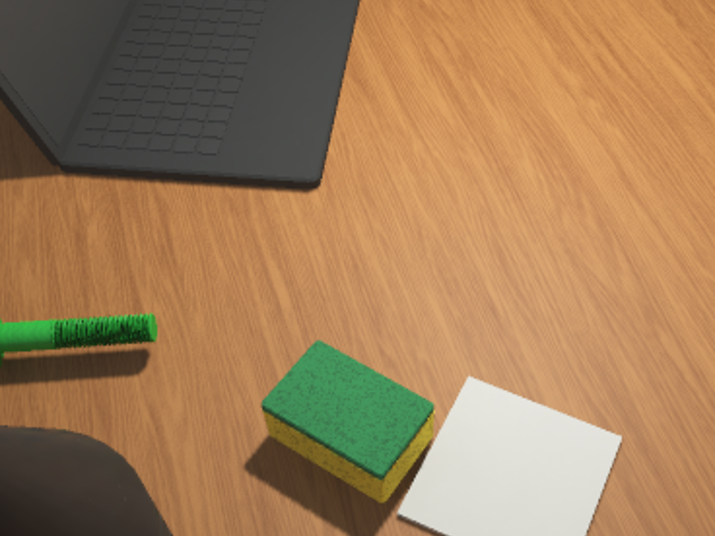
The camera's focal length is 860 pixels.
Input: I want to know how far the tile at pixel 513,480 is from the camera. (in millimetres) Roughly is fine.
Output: 517
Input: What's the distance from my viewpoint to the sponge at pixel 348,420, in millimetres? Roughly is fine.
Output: 511
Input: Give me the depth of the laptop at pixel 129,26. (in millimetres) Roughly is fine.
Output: 817
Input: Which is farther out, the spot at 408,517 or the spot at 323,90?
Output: spot at 323,90
